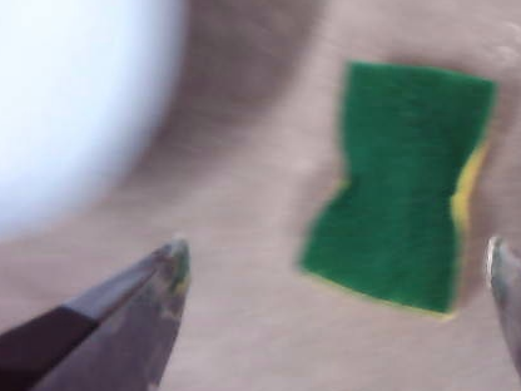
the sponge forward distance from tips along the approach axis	9.9 cm.
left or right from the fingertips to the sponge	Right.
